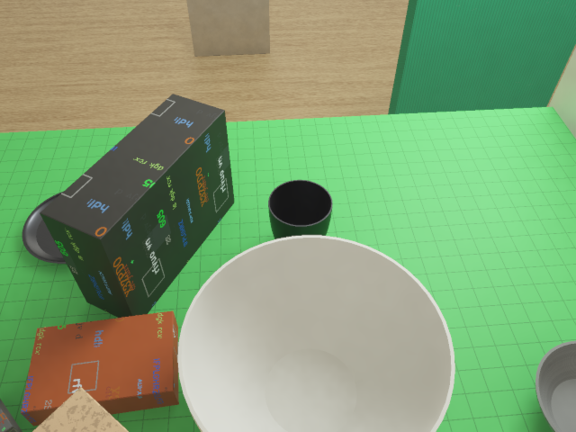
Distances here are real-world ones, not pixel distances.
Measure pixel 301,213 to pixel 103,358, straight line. Roughly 12.3 in
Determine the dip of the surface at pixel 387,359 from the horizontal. Roughly 40°
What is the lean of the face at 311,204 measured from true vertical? Roughly 7°
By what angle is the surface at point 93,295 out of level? Roughly 90°
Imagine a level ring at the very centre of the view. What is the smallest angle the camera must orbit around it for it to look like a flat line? Roughly 48°
